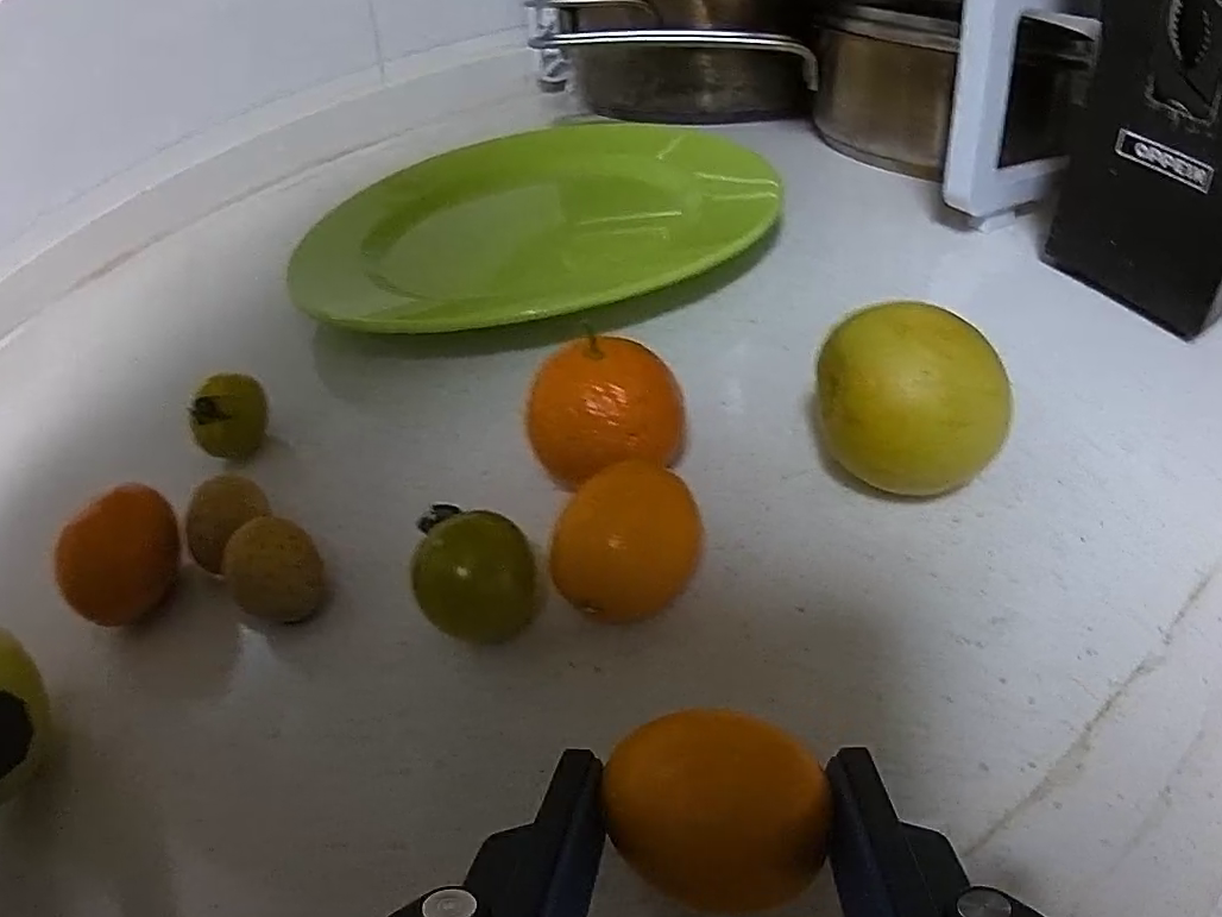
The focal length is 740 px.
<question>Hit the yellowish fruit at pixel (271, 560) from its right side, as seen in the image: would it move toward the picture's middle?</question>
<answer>No</answer>
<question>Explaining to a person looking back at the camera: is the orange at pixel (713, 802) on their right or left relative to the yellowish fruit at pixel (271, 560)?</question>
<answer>Left</answer>
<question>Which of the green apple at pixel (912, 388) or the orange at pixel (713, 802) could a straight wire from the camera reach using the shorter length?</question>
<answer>The orange</answer>
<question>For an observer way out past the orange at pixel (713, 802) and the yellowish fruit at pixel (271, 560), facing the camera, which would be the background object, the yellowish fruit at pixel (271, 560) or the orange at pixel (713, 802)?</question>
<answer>The orange</answer>
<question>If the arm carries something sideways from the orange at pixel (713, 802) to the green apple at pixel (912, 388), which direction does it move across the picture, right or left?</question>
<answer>Right</answer>
